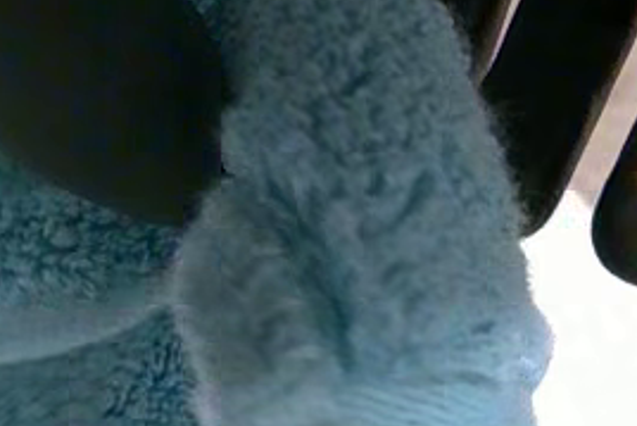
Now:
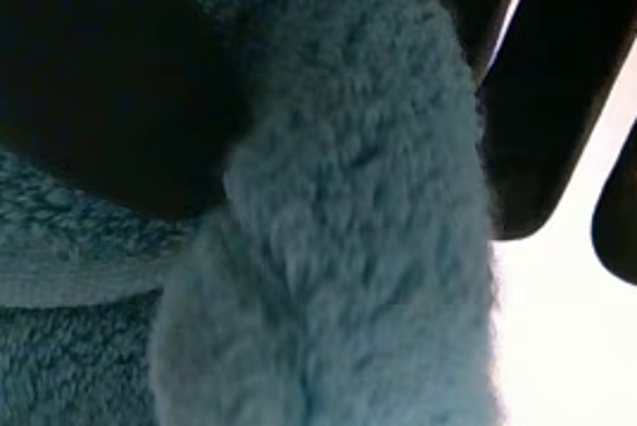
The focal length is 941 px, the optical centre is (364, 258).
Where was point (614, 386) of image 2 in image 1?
out of view
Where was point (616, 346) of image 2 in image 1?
out of view
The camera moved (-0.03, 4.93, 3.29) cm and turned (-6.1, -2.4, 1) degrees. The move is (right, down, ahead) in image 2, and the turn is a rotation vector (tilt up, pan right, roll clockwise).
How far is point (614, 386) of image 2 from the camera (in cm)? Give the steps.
Same point in image 1: out of view, so can't triangulate
Depth ~ 30.3 cm
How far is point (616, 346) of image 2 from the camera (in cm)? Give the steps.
Same point in image 1: out of view, so can't triangulate
Depth ~ 32.0 cm
